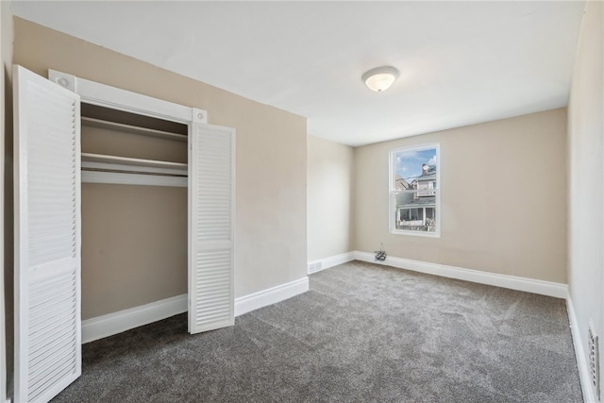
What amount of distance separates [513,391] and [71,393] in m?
2.92

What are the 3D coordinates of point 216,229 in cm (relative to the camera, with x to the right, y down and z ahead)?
(-85, 28, 254)

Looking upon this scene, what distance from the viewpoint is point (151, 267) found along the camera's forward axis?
8.91 ft

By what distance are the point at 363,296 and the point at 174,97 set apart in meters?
3.17

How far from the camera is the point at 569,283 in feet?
9.79

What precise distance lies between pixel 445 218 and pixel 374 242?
1.42 metres

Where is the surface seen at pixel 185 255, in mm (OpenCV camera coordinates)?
(-1351, 624, 2971)

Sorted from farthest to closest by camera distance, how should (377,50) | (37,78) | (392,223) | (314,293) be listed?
1. (392,223)
2. (314,293)
3. (377,50)
4. (37,78)

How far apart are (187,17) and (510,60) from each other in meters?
2.63

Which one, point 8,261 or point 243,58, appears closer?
point 8,261

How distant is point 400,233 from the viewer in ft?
16.0

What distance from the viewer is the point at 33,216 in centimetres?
152

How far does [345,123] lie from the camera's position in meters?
3.94

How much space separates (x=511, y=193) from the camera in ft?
12.1

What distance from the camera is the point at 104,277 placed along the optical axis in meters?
2.41

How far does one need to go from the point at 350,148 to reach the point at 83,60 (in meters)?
4.42

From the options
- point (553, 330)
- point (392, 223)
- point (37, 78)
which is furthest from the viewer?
point (392, 223)

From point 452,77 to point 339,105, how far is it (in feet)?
4.07

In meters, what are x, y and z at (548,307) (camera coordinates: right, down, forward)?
(2.89, 1.24, 3.00)

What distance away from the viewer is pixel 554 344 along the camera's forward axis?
88.2 inches

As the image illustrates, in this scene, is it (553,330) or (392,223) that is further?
(392,223)

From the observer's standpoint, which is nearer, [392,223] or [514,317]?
[514,317]

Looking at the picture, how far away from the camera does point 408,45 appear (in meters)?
2.01
